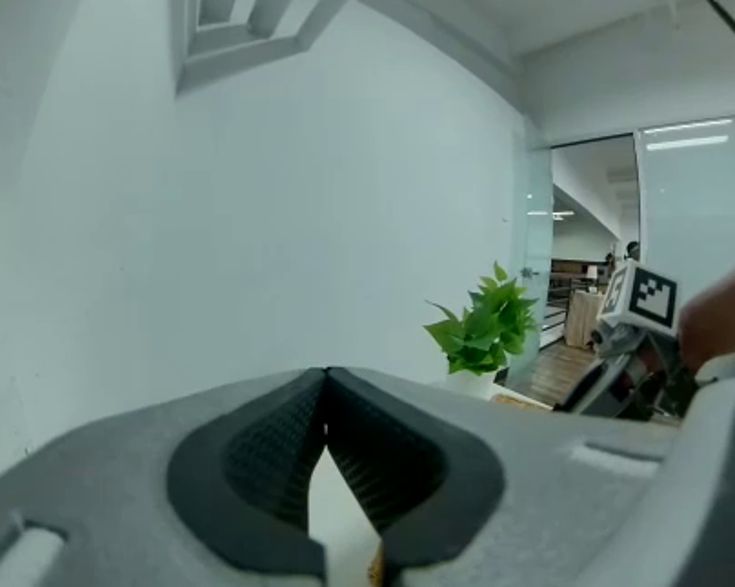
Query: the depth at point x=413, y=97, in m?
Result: 1.378
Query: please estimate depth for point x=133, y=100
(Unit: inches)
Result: 13.6
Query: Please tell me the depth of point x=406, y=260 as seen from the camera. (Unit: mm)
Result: 1530
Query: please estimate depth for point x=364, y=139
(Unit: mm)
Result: 1234
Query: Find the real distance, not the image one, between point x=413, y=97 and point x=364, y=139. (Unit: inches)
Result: 20.1
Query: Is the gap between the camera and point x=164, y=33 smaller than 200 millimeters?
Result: No.
